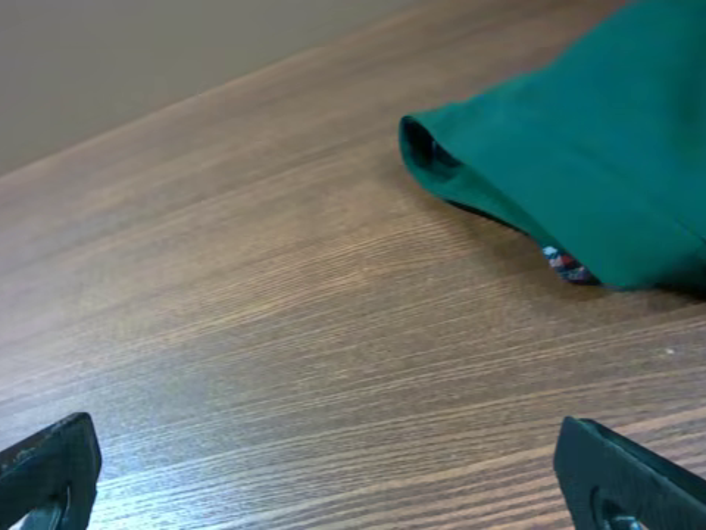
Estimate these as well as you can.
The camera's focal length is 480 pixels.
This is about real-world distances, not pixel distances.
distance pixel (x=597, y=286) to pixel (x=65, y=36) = 57.9 cm.
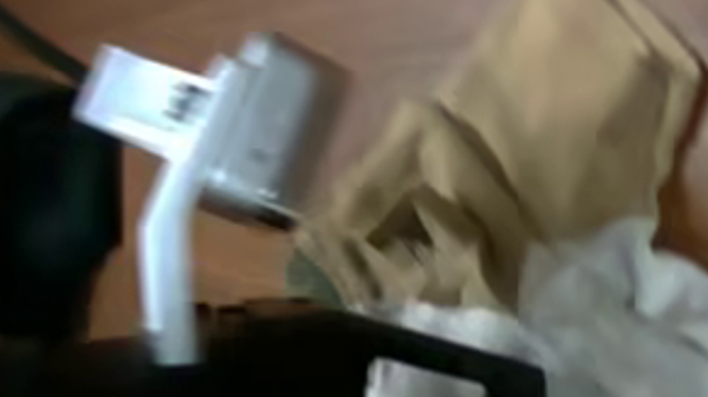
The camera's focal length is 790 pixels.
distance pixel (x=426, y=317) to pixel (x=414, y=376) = 2.1 cm.
